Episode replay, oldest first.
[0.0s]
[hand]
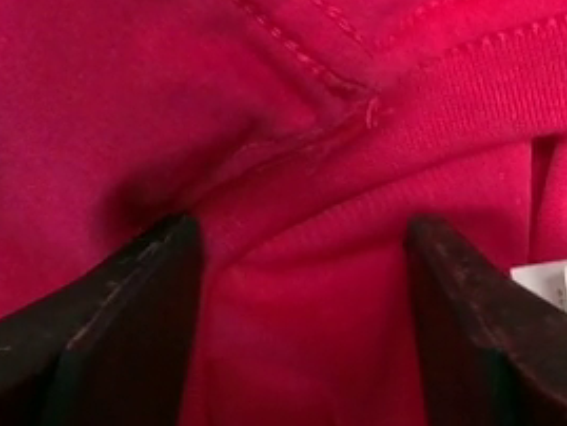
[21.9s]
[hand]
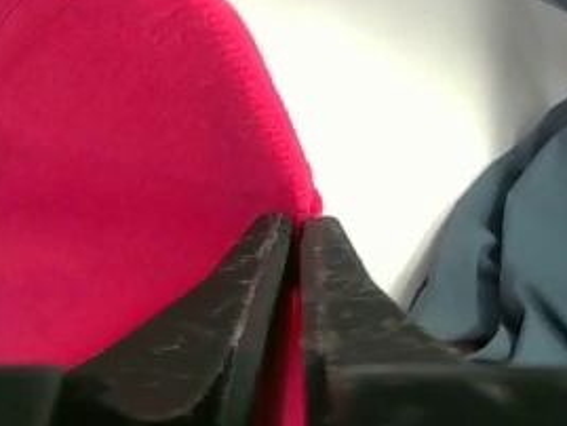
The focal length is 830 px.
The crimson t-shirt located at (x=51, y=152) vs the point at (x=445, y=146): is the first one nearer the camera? yes
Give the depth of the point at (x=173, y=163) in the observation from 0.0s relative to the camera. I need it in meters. 0.128 m
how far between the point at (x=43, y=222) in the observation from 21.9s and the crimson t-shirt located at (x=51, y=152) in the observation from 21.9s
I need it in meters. 0.016 m
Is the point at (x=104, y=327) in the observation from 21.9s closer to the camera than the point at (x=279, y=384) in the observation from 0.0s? no
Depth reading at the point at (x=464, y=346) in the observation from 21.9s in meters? 0.550 m
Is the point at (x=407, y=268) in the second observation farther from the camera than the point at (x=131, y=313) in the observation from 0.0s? yes
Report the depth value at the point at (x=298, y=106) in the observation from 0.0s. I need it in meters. 0.126 m
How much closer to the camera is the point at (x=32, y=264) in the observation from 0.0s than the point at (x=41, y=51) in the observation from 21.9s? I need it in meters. 0.024 m
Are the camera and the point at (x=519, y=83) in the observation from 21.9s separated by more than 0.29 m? yes
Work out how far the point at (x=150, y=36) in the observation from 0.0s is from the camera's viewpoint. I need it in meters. 0.119 m
